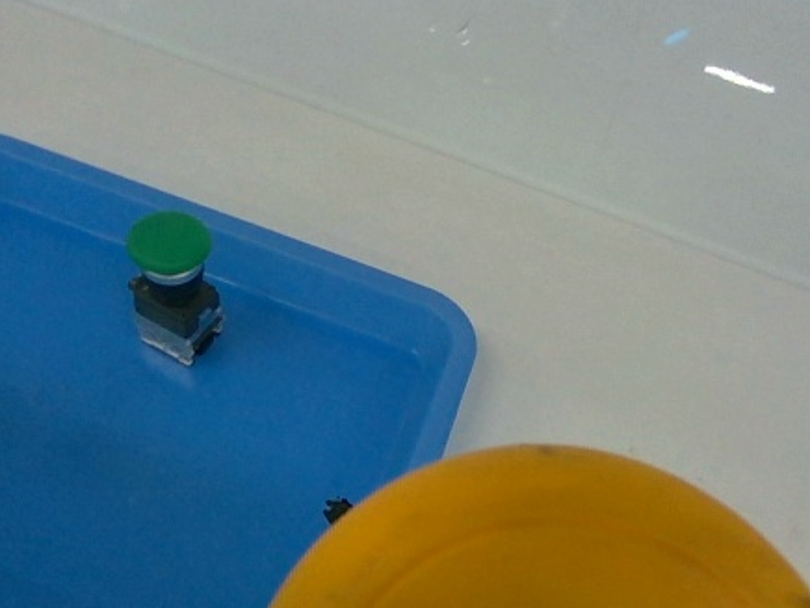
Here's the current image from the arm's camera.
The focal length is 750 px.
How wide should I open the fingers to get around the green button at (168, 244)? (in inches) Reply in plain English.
To grasp the green button at (168, 244), the gripper must open about 1.4 inches.
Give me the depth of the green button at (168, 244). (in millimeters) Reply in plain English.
In this image, the depth of the green button at (168, 244) is roughly 333 millimeters.
